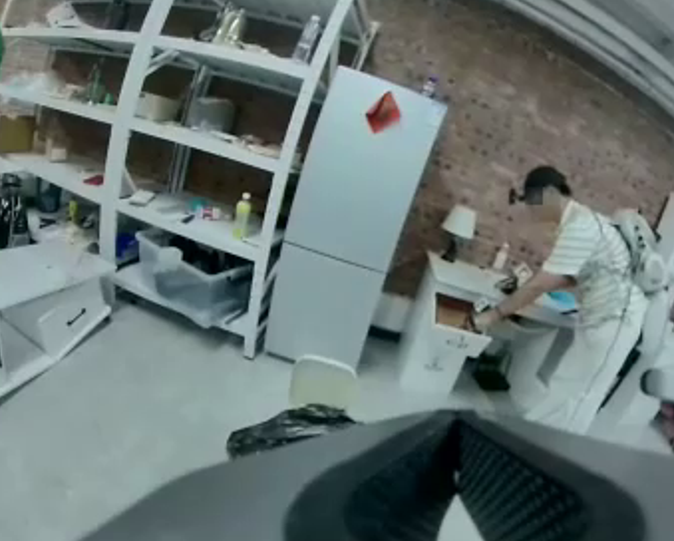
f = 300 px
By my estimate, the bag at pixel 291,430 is 0.82 meters from the camera.
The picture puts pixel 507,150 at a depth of 1.70 meters.
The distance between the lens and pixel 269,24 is 1.75 meters.
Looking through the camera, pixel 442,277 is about 1.53 meters away.
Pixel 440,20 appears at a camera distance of 1.54 meters.
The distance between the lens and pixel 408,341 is 1.81 meters.
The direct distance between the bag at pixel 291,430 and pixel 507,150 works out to 1.99 meters.
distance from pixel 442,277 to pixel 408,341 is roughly 0.51 meters
